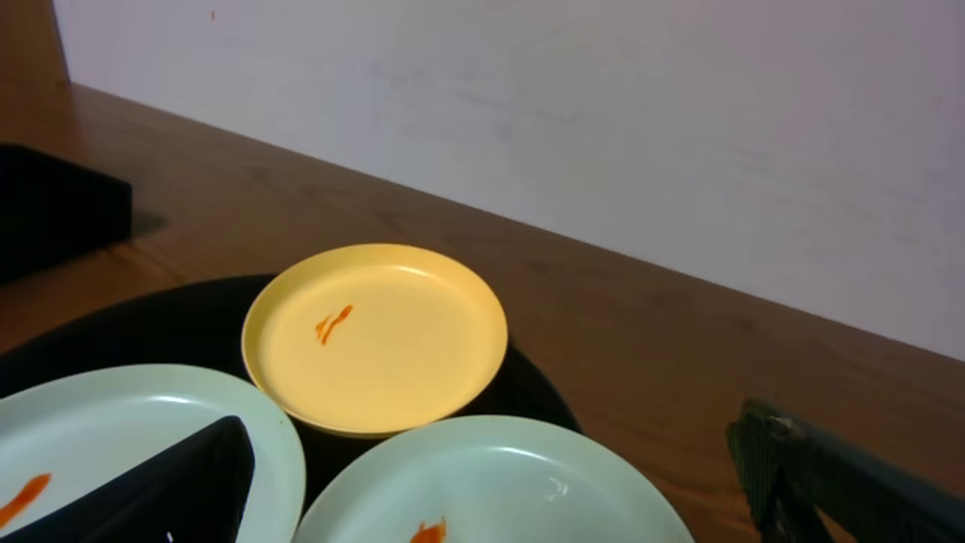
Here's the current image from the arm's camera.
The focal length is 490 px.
Prompt: Along the horizontal axis, is the tray located at (x=175, y=326) right of the end effector?
Response: No.

Prompt: Measured directly from the gripper's fingertips, is the yellow plate located at (x=373, y=371) at most 0.2 m away?
Response: No.

